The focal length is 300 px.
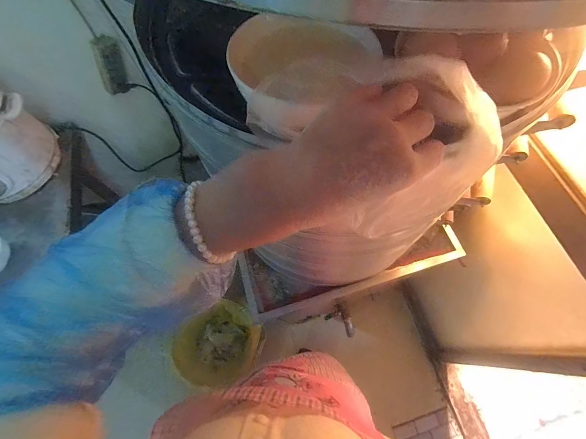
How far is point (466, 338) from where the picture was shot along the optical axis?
100.2 centimetres

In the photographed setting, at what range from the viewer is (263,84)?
22.5cm

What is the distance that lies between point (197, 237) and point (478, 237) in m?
0.902

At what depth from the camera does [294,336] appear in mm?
1450

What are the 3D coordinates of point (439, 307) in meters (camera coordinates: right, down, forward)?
(0.545, 0.325, 1.088)

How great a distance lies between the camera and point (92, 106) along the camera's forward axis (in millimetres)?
970

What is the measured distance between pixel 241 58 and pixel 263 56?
0.077 feet

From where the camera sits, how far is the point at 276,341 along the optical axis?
1316mm

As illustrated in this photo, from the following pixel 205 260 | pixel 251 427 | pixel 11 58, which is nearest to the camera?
pixel 205 260

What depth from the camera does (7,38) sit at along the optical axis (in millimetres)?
766

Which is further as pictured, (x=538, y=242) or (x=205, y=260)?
(x=538, y=242)

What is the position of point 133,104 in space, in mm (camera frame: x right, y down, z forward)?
(-568, -415, 1058)

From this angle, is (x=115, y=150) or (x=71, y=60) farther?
(x=115, y=150)

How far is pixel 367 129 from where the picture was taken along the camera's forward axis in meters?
0.188

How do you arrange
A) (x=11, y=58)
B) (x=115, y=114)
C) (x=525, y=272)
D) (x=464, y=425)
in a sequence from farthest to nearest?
1. (x=464, y=425)
2. (x=115, y=114)
3. (x=11, y=58)
4. (x=525, y=272)

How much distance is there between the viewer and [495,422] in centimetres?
124.7

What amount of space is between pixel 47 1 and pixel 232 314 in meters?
1.094

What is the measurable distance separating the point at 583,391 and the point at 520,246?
667mm

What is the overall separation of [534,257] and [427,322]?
2.299 ft

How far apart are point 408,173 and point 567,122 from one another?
0.397 m

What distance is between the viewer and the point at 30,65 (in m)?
0.824

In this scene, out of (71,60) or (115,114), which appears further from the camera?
(115,114)

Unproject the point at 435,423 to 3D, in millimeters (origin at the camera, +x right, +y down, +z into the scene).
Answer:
(564, 804, 1176)
